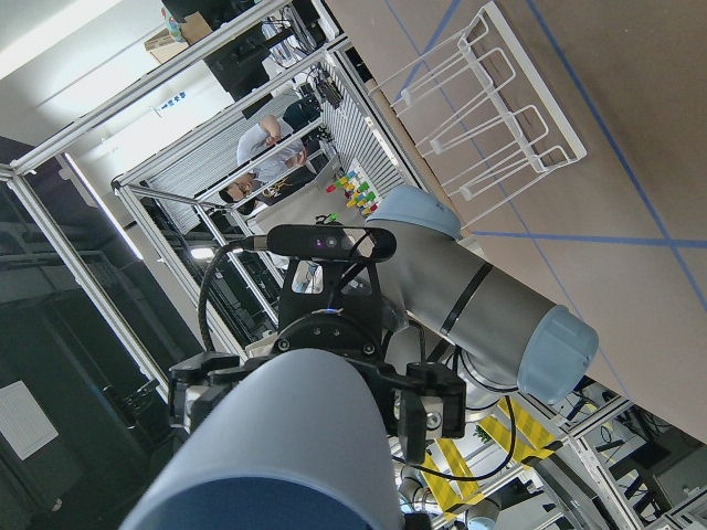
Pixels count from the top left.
Which of the two, the spot at column 669, row 403 or the spot at column 466, row 193, is further from the camera?
[A] the spot at column 669, row 403 [B] the spot at column 466, row 193
[A]
Range to the spot at column 444, row 315?
[A] 101mm [B] 850mm [C] 417mm [D] 205mm
[C]
Which is farther from the spot the photo was taken from, the spot at column 497, row 241 or the spot at column 302, row 228?
[A] the spot at column 497, row 241 [B] the spot at column 302, row 228
[A]
Please report the distance between the lens and the spot at column 434, row 378.
[A] 261mm [B] 169mm [C] 404mm
[A]
If I drew a straight line from the spot at column 302, row 228 to the spot at column 497, row 241, how long would it be?
[A] 957mm [B] 1626mm
[A]
Along the viewing direction, how far away is the spot at column 634, row 262?
[A] 695mm [B] 404mm
[A]
